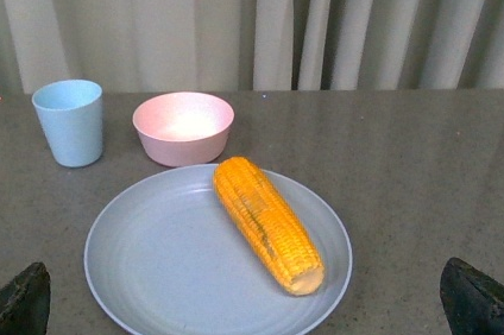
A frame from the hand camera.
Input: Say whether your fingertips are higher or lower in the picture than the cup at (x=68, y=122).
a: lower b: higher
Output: a
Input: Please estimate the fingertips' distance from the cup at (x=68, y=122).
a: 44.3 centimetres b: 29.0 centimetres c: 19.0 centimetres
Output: a
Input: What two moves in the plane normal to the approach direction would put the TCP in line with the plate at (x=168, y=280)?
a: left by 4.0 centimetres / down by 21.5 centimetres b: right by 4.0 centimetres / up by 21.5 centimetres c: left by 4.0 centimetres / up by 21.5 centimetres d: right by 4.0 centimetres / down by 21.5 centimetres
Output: a
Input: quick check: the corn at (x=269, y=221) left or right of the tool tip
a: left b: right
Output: b
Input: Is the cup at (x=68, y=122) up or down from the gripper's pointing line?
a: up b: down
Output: b
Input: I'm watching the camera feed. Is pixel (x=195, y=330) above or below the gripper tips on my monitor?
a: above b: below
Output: b
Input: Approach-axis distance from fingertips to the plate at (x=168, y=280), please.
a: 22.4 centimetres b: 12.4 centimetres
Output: a
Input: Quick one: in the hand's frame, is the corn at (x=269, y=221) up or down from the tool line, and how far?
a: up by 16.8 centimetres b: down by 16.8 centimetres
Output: b
